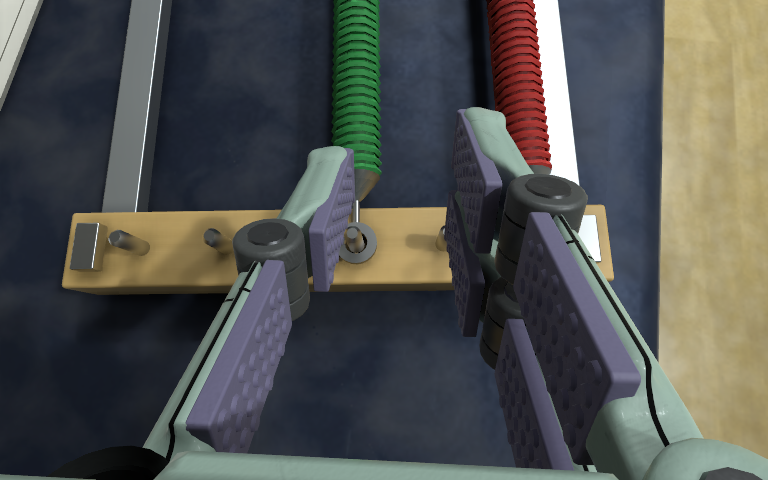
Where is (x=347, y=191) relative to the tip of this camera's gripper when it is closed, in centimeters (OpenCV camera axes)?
(-1.6, -0.4, 0.5)

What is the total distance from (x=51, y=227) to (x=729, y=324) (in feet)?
3.76

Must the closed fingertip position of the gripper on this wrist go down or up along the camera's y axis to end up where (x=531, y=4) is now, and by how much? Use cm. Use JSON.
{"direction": "up", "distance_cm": 12.0}

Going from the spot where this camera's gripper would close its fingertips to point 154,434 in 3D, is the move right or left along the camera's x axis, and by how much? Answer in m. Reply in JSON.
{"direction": "left", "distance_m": 0.037}

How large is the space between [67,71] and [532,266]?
1.100 feet

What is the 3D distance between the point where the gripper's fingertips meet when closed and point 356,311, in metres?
0.14

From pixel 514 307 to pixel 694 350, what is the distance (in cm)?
105.4

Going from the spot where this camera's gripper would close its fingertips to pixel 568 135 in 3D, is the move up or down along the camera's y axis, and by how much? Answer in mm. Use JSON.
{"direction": "up", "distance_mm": 49}

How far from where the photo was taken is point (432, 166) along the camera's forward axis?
27.4cm

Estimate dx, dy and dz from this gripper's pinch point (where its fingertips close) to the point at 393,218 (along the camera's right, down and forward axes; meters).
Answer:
(0.000, -0.001, 0.106)

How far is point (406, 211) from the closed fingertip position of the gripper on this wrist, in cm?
10.7

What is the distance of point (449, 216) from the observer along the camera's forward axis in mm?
143

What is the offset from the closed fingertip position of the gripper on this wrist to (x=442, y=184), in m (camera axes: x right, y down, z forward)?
(0.030, -0.023, 0.142)

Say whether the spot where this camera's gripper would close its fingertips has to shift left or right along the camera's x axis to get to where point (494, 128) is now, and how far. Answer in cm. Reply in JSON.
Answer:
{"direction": "right", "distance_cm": 2.3}

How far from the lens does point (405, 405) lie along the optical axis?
0.24m

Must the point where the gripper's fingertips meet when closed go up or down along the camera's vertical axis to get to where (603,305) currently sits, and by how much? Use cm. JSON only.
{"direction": "down", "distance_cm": 1.9}

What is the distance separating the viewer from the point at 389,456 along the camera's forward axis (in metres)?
0.24

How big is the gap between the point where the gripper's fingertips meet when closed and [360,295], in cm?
13.5

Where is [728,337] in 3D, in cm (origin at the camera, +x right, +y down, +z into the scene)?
(70.6, 20.0, 94.0)

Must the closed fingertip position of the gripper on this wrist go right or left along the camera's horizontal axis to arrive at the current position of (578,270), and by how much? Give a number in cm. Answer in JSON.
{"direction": "right", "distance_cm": 2.4}
